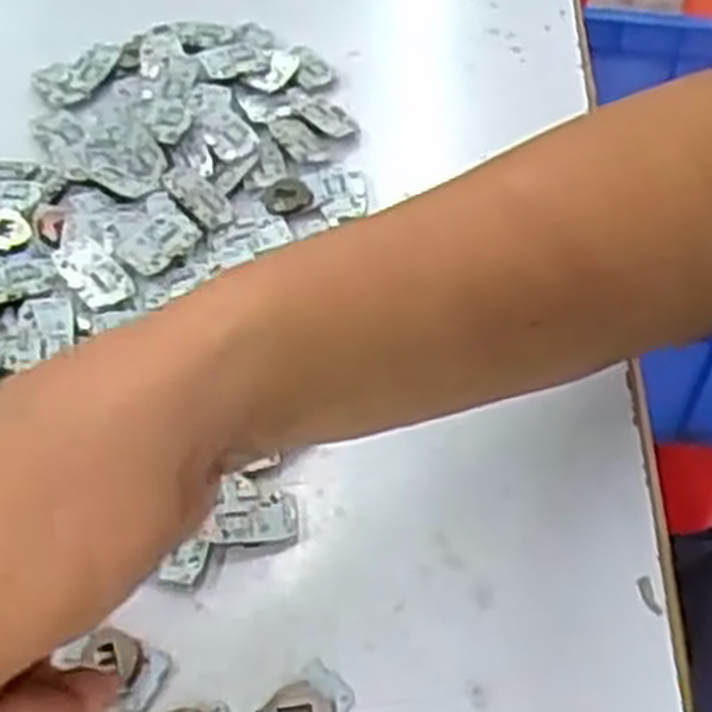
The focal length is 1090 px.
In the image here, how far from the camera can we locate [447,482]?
0.368 metres

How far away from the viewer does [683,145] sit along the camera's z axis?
0.312 metres

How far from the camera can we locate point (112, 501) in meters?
0.230

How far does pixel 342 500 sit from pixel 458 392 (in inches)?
3.04

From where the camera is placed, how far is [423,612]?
0.343 metres

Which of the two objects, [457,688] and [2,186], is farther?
[2,186]

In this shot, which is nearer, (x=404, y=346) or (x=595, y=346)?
(x=404, y=346)

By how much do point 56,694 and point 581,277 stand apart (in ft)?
0.542

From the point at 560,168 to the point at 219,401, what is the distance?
5.05 inches

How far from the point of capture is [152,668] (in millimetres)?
334

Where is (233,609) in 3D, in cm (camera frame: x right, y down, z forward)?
(-3.6, 7.7, 34.6)

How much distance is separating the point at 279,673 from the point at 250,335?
12.9 centimetres

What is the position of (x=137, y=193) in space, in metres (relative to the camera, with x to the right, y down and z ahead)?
(-0.085, -0.065, 0.440)

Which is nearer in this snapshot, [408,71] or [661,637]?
[661,637]

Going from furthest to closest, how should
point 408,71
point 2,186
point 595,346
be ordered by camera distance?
point 408,71
point 2,186
point 595,346

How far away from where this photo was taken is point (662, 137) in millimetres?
314

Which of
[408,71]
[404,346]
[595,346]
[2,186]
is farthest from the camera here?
[408,71]

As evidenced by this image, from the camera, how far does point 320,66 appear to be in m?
0.491

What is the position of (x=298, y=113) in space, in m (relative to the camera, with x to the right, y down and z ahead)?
(-0.024, -0.105, 0.471)

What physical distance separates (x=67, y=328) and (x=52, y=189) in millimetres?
79

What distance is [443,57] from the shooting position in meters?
0.500

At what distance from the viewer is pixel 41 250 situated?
0.410 metres

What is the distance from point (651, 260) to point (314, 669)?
0.511 feet
